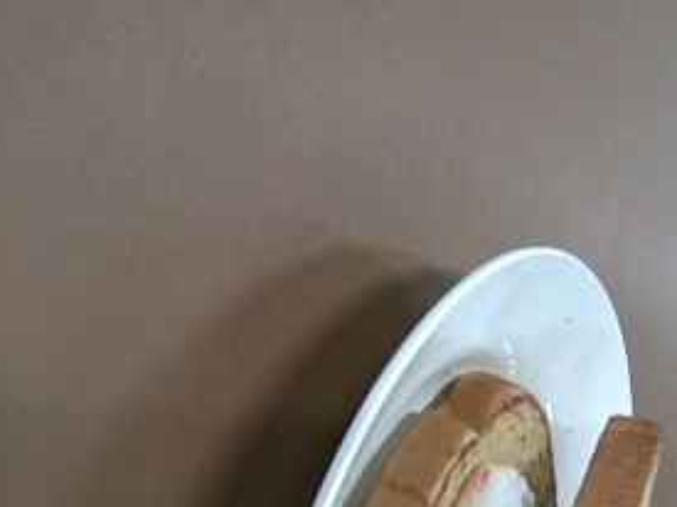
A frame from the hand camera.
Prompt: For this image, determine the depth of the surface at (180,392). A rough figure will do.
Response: Around 20 cm.

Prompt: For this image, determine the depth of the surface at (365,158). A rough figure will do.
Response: Around 24 cm.

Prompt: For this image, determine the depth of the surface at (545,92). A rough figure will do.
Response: Around 33 cm.

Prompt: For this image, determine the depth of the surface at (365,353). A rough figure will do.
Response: Around 25 cm.

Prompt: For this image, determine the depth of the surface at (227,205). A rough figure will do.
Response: Around 20 cm.

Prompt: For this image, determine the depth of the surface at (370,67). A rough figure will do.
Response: Around 24 cm.

